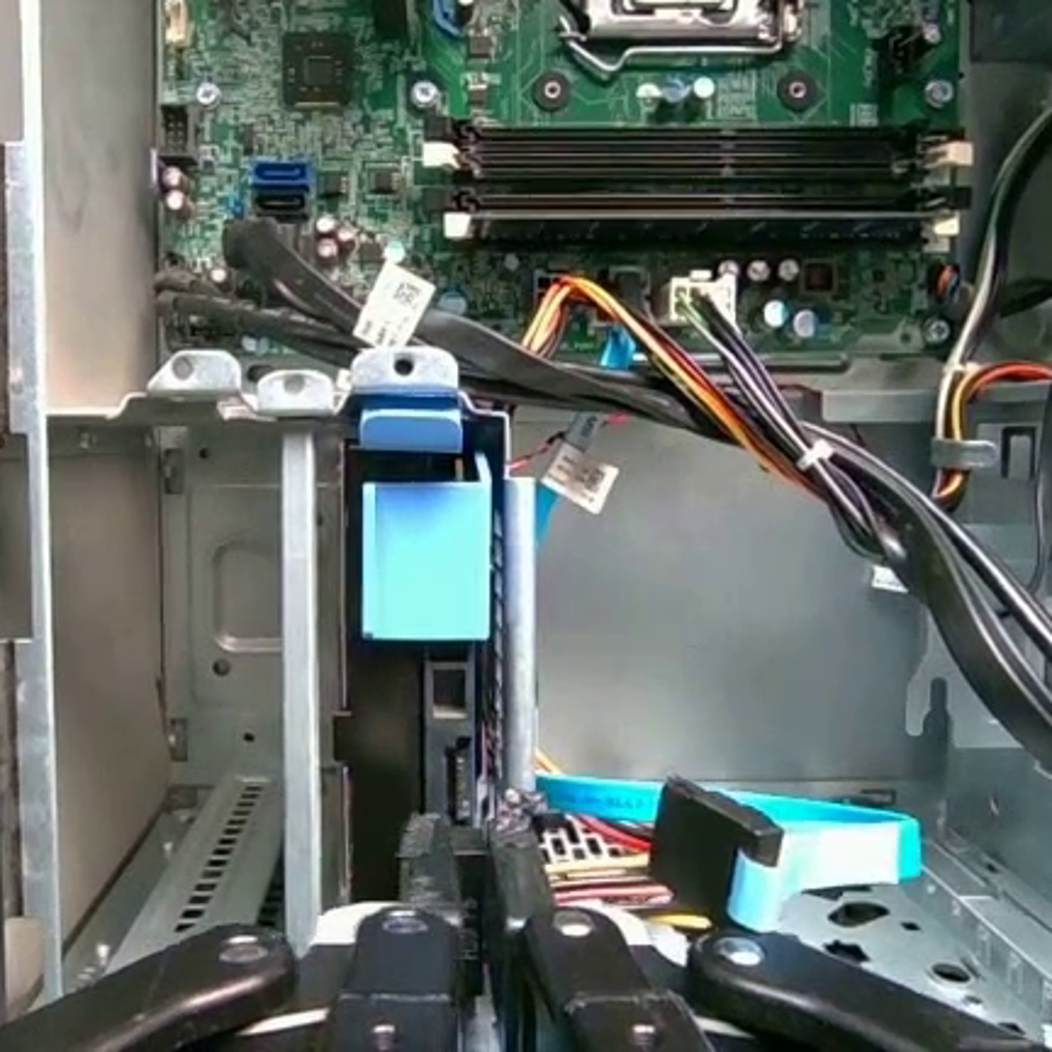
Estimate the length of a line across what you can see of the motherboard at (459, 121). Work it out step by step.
Actual size ≈ 24.2 cm
Endpoints: (161, 121), (960, 121)
Size in the image = 960 - 161 = 799 px
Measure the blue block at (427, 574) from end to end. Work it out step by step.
Actual size ≈ 2.6 cm
Endpoints: (427, 483), (427, 641)
Size in the image = 641 - 483 = 158 px
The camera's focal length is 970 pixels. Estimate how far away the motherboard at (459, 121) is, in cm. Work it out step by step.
Depth = focal length · actual size / size in the image = 970 · 24.2 / 799 = 29.4 cm
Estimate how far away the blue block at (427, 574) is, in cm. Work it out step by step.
Depth = focal length · actual size / size in the image = 970 · 2.6 / 158 = 16.0 cm
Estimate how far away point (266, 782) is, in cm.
30.0
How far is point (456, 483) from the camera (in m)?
0.160
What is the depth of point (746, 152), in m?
0.286
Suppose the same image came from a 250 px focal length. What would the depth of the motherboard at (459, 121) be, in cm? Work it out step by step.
Depth = focal length · actual size / size in the image = 250 · 24.2 / 799 = 7.6 cm
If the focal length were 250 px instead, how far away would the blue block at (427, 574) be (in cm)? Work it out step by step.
Depth = focal length · actual size / size in the image = 250 · 2.6 / 158 = 4.1 cm
